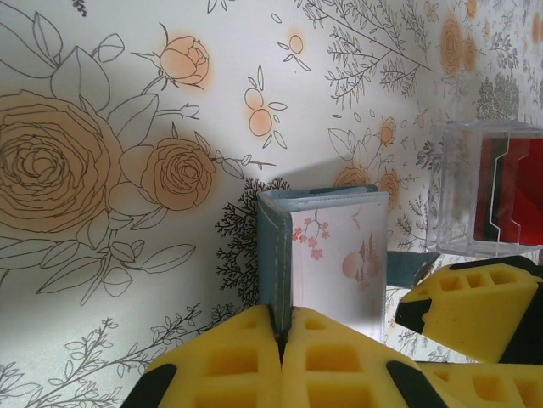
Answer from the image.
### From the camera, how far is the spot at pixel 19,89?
The camera is 8.7 cm from the spot at pixel 19,89.

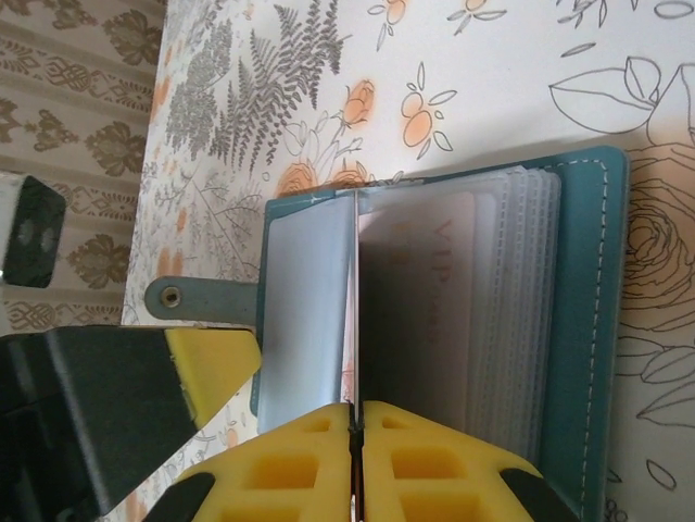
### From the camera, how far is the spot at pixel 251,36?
The camera is 26.8 cm from the spot at pixel 251,36.

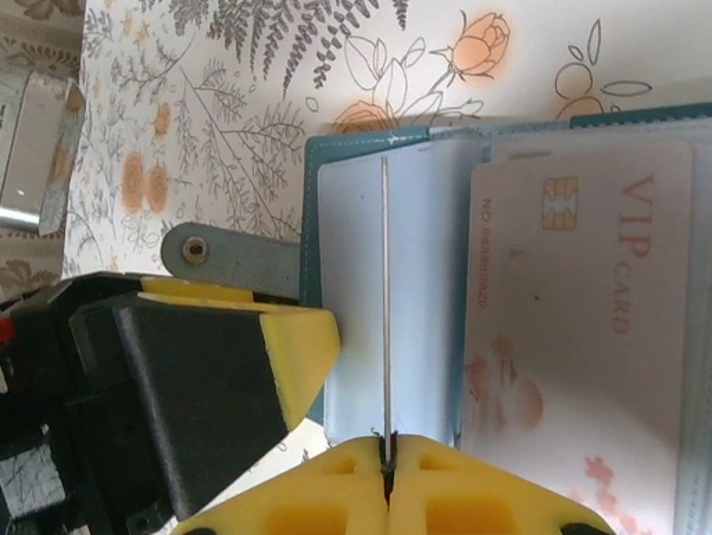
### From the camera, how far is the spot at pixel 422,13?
The camera is 16.5 cm from the spot at pixel 422,13.

